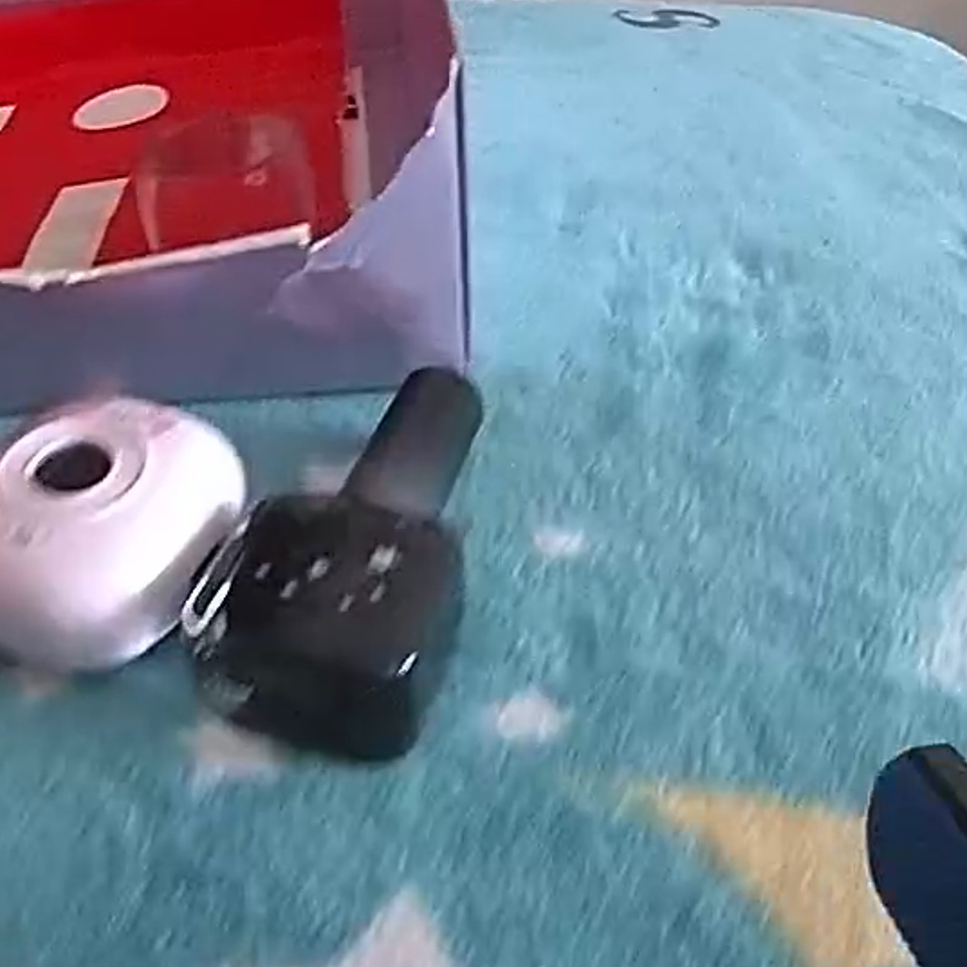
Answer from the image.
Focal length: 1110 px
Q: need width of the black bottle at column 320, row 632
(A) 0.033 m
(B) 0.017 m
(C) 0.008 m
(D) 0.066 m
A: (A)
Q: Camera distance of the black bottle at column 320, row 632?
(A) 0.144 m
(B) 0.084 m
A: (A)
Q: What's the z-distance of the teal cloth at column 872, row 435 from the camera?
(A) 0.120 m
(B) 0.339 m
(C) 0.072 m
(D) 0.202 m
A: (D)
